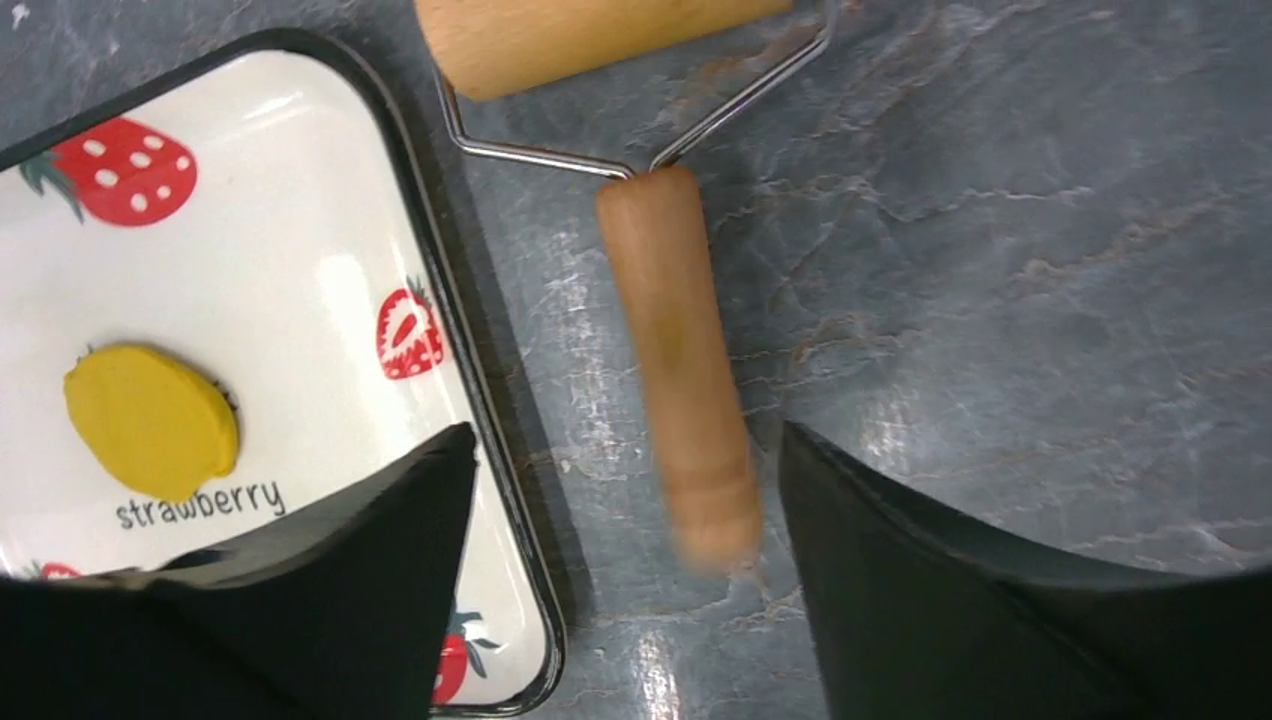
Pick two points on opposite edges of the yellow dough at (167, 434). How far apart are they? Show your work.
Real size ≈ 7.5 cm
Endpoints: (88, 355), (210, 477)
Size in the image = √((210 − 88)² + (477 − 355)²) = 173 px
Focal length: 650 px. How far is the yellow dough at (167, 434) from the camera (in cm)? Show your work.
Distance = focal length × real size ÷ size in the image = 650 × 7.5 ÷ 173 = 28.2 cm
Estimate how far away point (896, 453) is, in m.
0.204
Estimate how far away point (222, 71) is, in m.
0.217
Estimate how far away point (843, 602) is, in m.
0.105
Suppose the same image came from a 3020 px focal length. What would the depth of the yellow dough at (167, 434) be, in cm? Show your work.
Distance = focal length × real size ÷ size in the image = 3020 × 7.5 ÷ 173 = 130.9 cm
